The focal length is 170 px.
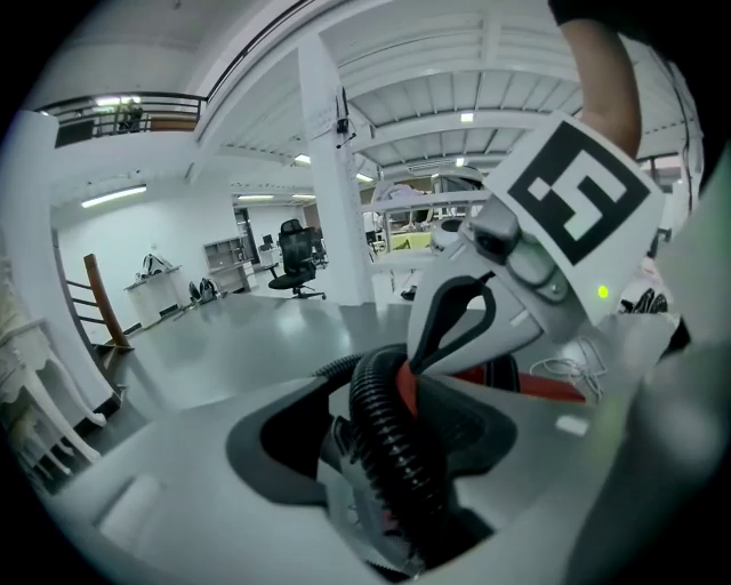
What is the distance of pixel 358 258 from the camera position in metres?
1.257

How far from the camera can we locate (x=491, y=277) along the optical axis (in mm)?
106

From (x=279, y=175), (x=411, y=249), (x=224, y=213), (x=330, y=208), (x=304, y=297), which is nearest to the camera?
(x=330, y=208)

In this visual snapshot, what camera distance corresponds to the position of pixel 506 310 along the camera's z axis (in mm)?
96

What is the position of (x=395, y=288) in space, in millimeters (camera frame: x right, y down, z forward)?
(280, -35, 1972)

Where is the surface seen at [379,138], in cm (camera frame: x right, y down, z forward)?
(5.3, -99.1, 89.8)

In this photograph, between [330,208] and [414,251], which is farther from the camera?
[414,251]

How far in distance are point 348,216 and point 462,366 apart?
119.2 cm

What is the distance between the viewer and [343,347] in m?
0.917

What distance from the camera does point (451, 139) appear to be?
0.897 m

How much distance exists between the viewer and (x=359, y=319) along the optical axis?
117.9 cm

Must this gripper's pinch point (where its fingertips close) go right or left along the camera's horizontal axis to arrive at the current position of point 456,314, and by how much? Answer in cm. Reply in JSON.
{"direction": "right", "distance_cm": 7.1}

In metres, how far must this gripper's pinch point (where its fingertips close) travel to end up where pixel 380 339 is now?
0.854

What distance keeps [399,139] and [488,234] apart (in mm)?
1212

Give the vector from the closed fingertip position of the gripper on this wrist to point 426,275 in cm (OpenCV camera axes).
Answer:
(3.6, -6.6, 2.4)

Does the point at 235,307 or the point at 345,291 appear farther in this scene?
the point at 235,307

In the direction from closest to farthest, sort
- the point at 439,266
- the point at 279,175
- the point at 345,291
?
1. the point at 439,266
2. the point at 345,291
3. the point at 279,175

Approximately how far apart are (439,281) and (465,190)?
1.321 metres

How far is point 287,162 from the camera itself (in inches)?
130.52

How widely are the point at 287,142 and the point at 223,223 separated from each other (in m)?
2.402

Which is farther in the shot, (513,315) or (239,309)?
(239,309)

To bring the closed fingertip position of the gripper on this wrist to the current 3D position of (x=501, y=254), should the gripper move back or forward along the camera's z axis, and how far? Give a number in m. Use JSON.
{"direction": "back", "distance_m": 0.021}

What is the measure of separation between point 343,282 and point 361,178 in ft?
17.743

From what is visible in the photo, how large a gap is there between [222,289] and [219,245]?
1047 millimetres

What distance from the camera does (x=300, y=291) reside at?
2.385 meters

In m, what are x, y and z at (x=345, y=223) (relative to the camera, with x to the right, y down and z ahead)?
(-0.177, -0.466, 1.120)

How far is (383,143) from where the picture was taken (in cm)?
91.2
